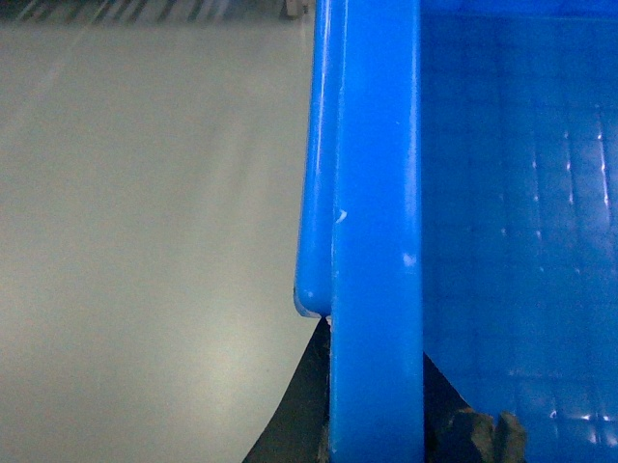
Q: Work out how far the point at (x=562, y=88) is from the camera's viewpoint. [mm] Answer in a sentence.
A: The estimated depth of the point at (x=562, y=88) from the camera is 245 millimeters.
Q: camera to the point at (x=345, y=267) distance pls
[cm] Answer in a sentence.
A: The point at (x=345, y=267) sits 6.5 centimeters from the camera.
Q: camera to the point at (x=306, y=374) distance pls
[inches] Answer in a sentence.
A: The point at (x=306, y=374) sits 2.7 inches from the camera.
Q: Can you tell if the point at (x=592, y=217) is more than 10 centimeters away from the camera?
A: yes
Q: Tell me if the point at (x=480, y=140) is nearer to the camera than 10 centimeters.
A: no
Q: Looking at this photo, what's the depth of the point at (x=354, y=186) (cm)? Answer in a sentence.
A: From where the picture was taken, the point at (x=354, y=186) is about 6.7 centimeters away.
